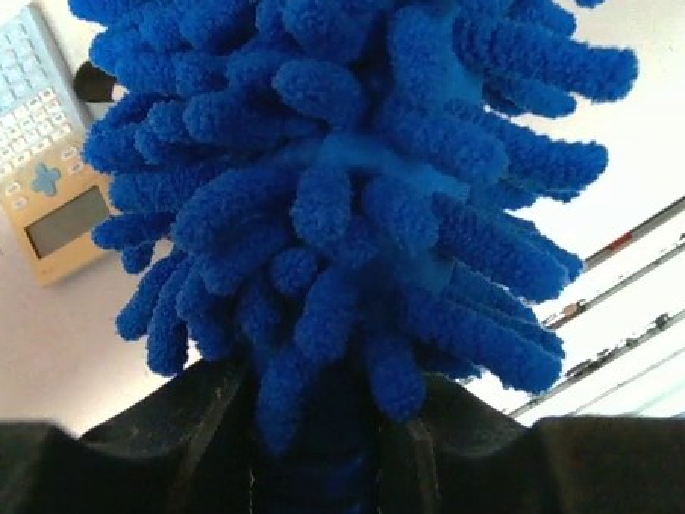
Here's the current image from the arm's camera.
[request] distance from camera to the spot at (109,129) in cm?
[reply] 10.5 cm
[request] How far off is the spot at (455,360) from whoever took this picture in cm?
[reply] 10.1 cm
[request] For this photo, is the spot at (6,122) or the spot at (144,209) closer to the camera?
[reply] The spot at (144,209)
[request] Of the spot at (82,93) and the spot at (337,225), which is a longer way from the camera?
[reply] The spot at (82,93)
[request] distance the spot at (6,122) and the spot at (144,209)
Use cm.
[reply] 32.3 cm
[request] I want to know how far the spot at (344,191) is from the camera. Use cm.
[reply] 9.0 cm
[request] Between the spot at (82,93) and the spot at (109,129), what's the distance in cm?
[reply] 29.2 cm
